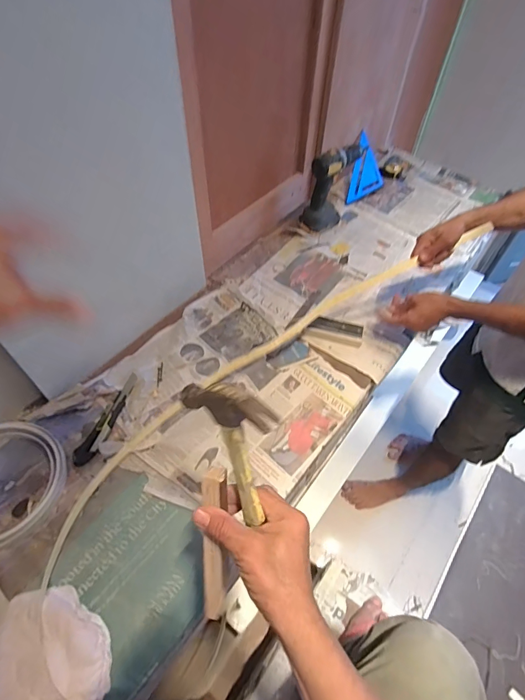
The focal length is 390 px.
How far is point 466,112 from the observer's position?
1.567 m

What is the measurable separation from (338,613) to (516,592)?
31.67 inches

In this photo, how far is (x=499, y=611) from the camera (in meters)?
1.221

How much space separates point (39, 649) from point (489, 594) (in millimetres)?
1325

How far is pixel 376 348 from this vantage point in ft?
2.902

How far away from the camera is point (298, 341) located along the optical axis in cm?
89.1

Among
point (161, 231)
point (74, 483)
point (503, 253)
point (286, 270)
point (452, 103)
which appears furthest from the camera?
point (503, 253)

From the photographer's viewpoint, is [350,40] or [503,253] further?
[503,253]

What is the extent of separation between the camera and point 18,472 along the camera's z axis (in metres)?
0.696

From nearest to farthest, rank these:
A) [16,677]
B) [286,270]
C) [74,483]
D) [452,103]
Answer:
[16,677]
[74,483]
[286,270]
[452,103]

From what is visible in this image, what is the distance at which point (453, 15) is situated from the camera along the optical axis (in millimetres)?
1351

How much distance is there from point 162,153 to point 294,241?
0.485 metres

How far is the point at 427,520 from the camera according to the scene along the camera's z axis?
54.40 inches

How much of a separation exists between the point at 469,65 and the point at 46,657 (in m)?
2.079

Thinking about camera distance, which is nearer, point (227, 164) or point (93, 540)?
point (93, 540)

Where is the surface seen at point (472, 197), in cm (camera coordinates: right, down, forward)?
(67.3, -48.8, 123.6)

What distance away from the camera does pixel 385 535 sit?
134.1 centimetres

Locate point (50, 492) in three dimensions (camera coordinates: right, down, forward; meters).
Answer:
(-0.367, 0.245, 0.667)

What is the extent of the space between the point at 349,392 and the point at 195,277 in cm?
45.1

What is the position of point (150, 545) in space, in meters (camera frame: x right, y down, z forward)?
(-0.183, 0.321, 0.634)

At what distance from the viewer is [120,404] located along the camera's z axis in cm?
76.8

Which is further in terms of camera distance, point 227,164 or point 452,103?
point 452,103

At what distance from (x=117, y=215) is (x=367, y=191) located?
841 mm
